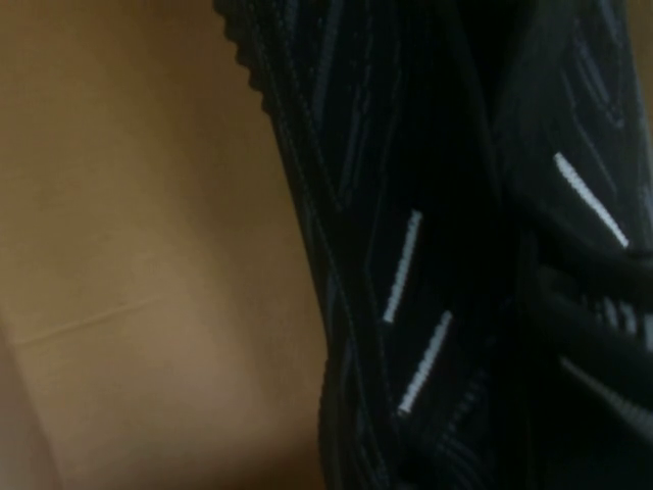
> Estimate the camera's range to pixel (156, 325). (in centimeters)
Around 24.7 centimeters.
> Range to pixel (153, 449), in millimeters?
Around 248 millimeters.
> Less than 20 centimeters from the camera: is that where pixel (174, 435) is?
No.
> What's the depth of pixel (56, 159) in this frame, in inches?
Around 9.0 inches.
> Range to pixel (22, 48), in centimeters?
Around 22.1 centimeters.
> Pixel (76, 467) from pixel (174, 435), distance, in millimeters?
Around 38 millimeters.
